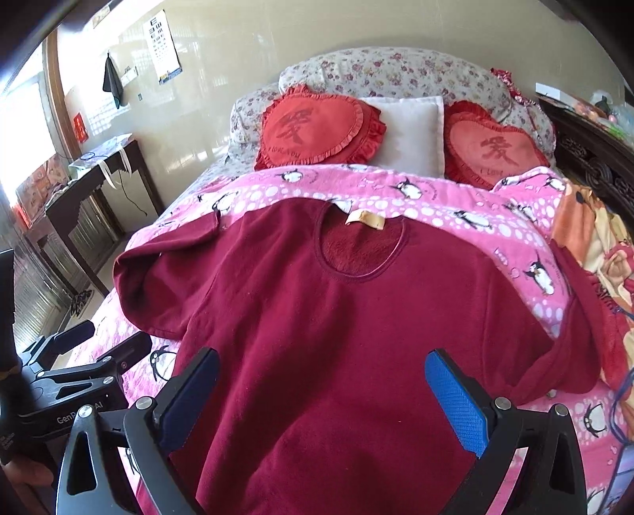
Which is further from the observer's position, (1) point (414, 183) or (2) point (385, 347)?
(1) point (414, 183)

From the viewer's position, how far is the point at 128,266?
295mm

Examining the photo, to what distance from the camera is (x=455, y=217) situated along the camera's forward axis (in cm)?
27.3

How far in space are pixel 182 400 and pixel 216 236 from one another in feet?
0.94

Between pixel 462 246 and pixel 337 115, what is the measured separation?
1.757ft

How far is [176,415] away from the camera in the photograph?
6.6 centimetres

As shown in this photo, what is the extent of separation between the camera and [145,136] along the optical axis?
1115 millimetres

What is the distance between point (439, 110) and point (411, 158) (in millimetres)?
231

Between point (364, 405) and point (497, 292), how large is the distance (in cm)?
17.0

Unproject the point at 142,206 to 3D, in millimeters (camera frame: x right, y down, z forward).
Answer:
(-1427, -606, 1534)

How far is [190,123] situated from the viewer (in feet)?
3.49

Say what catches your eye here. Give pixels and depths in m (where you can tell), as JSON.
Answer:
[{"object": "orange patterned cloth", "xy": [594, 237]}, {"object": "white pillow", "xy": [412, 134], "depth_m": 0.579}]

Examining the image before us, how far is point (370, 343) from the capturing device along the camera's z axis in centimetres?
21.5

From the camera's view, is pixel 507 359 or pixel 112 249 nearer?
pixel 507 359

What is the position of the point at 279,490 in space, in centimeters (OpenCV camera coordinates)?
(-3.3, 17.5, 14.7)

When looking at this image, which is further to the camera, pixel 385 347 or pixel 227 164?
pixel 227 164

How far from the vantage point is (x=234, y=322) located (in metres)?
0.25

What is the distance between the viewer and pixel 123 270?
287mm
